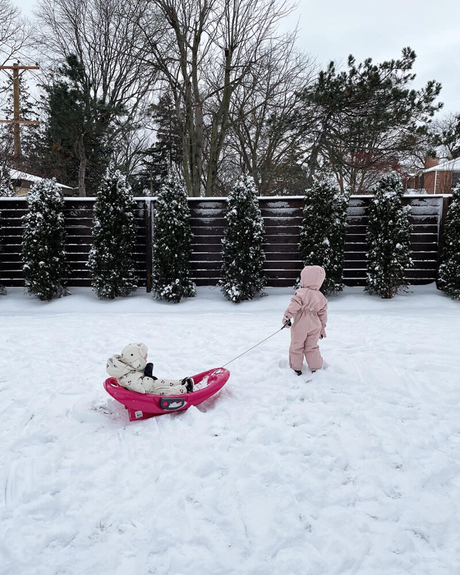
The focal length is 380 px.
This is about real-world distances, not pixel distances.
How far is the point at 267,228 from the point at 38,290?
199 inches

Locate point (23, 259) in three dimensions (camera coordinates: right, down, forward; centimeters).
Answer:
(-434, -59, 803)

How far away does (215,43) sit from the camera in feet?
44.8

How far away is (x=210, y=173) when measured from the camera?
50.5 feet

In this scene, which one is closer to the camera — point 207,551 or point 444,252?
point 207,551

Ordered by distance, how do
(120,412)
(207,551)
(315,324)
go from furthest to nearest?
(315,324), (120,412), (207,551)

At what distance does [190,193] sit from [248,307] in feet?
28.8

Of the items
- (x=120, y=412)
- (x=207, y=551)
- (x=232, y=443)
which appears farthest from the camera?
(x=120, y=412)

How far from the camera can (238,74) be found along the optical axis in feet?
47.1

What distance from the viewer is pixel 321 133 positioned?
15680 millimetres

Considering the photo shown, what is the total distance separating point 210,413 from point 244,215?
5199 mm

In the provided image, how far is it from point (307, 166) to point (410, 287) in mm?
9740

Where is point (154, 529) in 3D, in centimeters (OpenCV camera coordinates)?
(-44, 141, 223)

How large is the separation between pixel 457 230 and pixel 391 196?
145cm

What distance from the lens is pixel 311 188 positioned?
317 inches

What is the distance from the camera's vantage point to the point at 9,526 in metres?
2.25

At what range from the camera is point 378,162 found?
1689cm

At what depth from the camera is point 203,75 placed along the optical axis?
14648 mm

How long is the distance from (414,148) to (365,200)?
8.83 metres

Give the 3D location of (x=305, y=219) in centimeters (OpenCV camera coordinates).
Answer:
(159, -143, 803)

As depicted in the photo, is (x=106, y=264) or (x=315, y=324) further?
(x=106, y=264)

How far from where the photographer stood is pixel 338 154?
15.5 meters

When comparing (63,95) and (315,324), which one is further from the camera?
(63,95)
